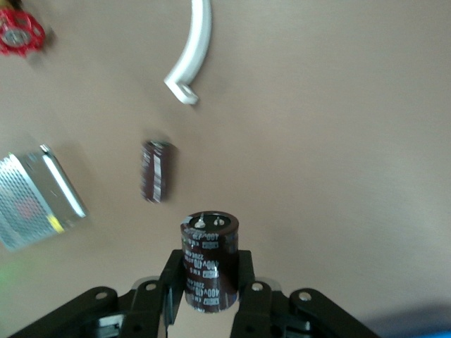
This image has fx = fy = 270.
Give an estimate of the overall length of the dark brown capacitor at 208,265. In cm, please.
5 cm.
Could you tell me whether the dark brown capacitor at 208,265 would fit into a gap 7 cm wide?
yes
How far does the dark brown capacitor at 208,265 lie from the point of view of this shot in cm?
It's about 13 cm away.
Camera distance of the red valve handle at 21,32 in cm?
I'd estimate 27 cm.
